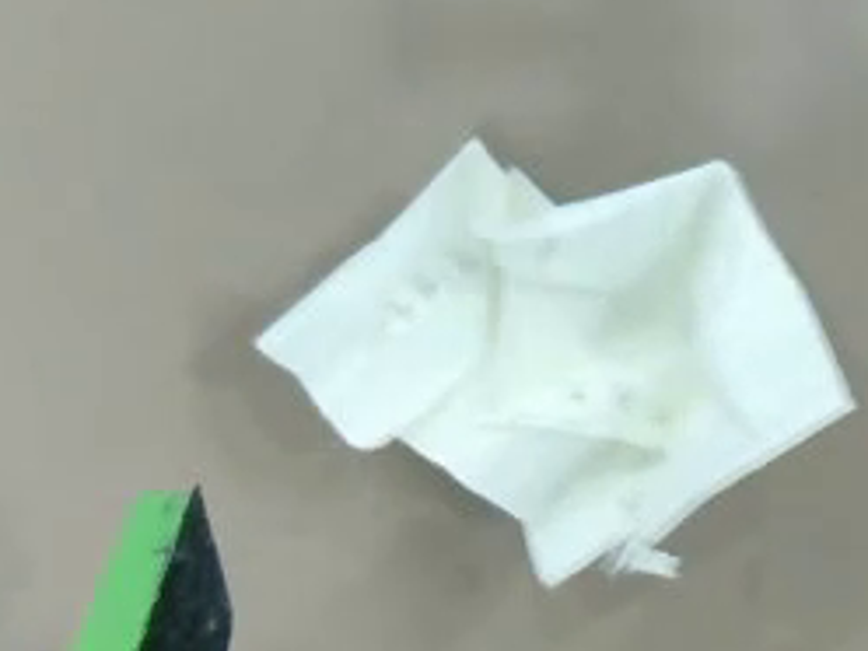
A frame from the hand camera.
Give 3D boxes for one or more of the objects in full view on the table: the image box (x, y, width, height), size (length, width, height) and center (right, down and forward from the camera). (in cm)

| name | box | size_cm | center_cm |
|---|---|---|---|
| crumpled white tissue | [256, 140, 598, 444] | [7.5, 7.3, 2.8] | [2.5, 0.2, 21.7] |

